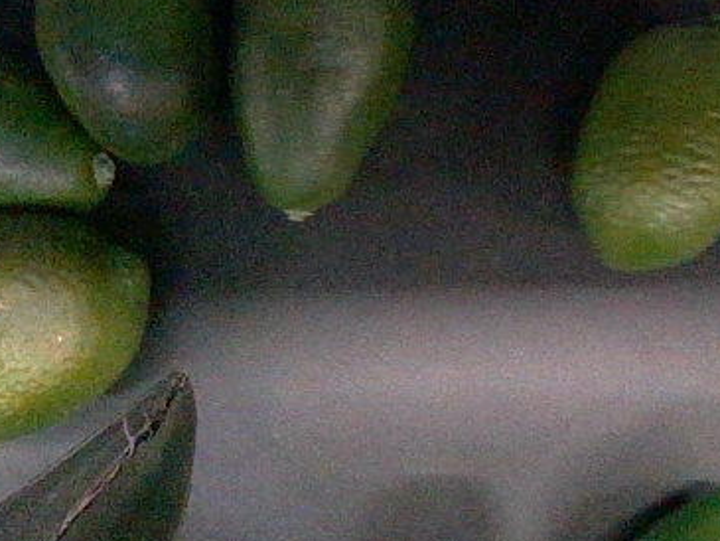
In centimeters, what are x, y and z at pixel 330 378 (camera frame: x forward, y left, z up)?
(26.3, 0.9, -3.5)

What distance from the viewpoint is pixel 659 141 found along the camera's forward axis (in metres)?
0.21

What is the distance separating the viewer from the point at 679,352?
24.8 centimetres

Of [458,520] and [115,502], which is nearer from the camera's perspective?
[115,502]

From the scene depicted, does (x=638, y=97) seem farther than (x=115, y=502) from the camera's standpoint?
Yes

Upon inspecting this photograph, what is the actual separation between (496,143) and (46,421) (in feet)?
0.53

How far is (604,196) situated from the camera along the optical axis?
21.8 cm

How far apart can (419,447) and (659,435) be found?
0.08m

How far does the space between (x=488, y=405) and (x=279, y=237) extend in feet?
0.29

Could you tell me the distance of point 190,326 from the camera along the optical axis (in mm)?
269

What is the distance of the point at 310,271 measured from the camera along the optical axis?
0.865 feet

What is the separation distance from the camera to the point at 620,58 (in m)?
0.23

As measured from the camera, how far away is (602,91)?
229 millimetres

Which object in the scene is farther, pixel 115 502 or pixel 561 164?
pixel 561 164

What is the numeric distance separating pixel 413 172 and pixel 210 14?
0.08 metres

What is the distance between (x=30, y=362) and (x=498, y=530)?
0.493ft

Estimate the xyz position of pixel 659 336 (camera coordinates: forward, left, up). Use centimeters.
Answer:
(24.9, -9.8, -2.2)

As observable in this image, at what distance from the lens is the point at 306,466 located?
0.26 m

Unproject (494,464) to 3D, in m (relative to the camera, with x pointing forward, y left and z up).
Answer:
(0.256, -0.044, -0.063)

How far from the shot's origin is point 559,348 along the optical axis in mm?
253

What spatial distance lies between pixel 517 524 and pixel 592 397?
0.156ft
